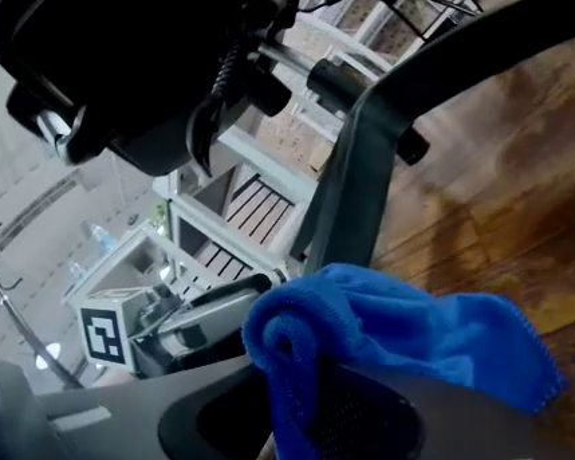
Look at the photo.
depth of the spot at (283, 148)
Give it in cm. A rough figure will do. Somewhere near 304 centimeters.
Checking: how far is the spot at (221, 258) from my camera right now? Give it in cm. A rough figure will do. Depth: 235 centimeters.
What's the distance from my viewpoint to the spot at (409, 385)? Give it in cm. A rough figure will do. Estimated at 5 centimeters.
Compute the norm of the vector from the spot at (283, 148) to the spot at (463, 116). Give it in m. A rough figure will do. About 2.96 meters apart.
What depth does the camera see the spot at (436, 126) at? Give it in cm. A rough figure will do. It's 39 centimeters away.
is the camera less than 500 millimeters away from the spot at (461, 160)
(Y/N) Y.
